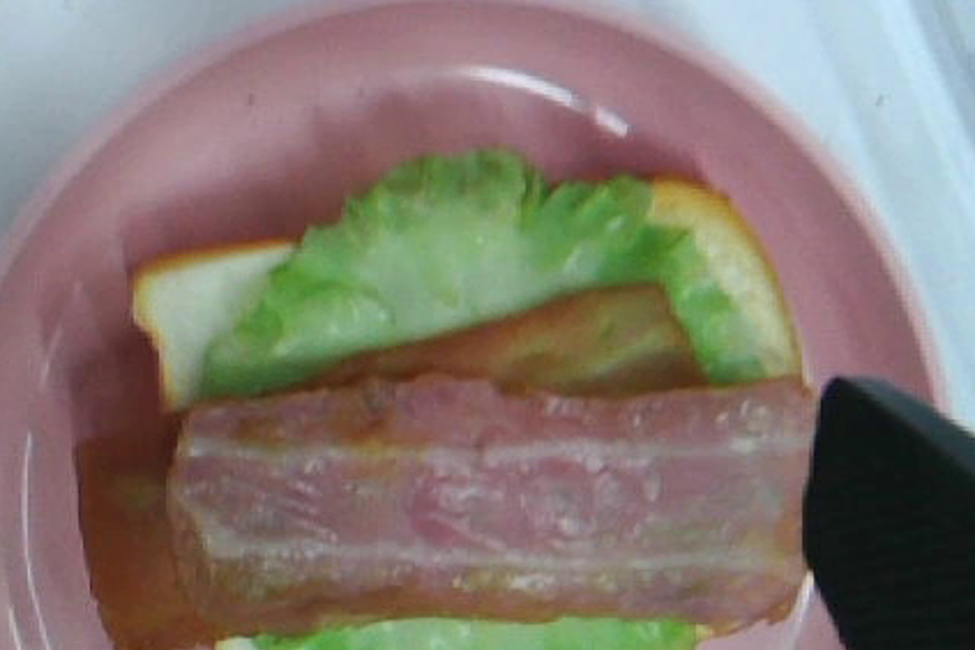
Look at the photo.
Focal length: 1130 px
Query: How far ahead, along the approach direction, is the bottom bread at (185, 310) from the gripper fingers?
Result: 0.094 meters
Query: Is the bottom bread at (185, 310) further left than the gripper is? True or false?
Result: true
